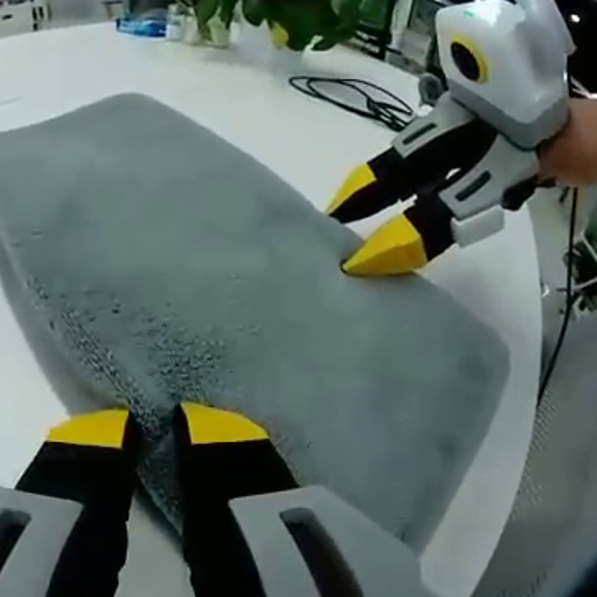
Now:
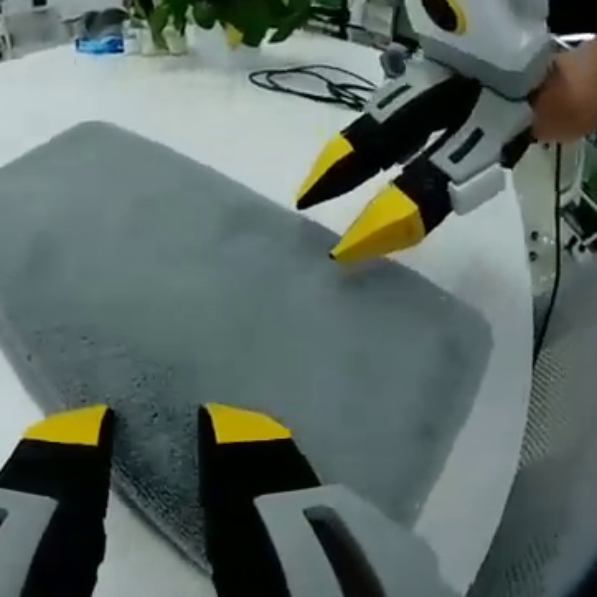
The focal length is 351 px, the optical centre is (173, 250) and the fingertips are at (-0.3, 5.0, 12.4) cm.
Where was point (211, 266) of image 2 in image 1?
[239, 251]
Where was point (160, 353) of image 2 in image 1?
[194, 333]
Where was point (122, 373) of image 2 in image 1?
[151, 350]
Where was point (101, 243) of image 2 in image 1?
[136, 212]
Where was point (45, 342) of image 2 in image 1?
[70, 306]
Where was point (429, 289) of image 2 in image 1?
[451, 305]
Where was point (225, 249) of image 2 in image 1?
[253, 238]
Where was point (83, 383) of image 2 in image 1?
[110, 353]
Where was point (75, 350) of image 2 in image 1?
[105, 320]
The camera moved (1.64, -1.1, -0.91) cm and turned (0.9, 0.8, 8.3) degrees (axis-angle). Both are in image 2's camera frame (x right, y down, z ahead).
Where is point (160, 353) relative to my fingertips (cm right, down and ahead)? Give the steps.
Same point in image 1: (194, 333)
Lens distortion: small
Corrected for the turn = (194, 333) rotated by (-0.9, -0.8, -8.3) degrees = (201, 335)
Shift in x = 201 - 160 = 41 px
Pixels from centre = 201 - 173 = 28 px
Depth = (focal length · move right - pixels from centre · move ahead) / shift = (351 · 1.64 - 28 · (-0.91)) / 41 = (575.64 - (-25.48)) / 41 = 601.12 / 41 = 14.7 cm
Right of the camera ≈ -0.6 cm
Down from the camera ≈ 4.5 cm
Offset = (right, down, depth) - fingertips = (-0.6, 4.5, 14.7) - (-0.3, 5.0, 12.4) = (-0.3, -0.5, 2.3) cm
Would closing now pinch that exact spot? no
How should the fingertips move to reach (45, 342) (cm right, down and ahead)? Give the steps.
Same point in image 1: (70, 306)
Lens distortion: too large to triangulate
Depth ≈ 14.9 cm
Right of the camera ≈ -5.9 cm
Down from the camera ≈ 4.2 cm
Offset = (right, down, depth) - fingertips = (-5.9, 4.2, 14.9) - (-0.3, 5.0, 12.4) = (-5.6, -0.8, 2.5) cm
Would closing now pinch that exact spot? no
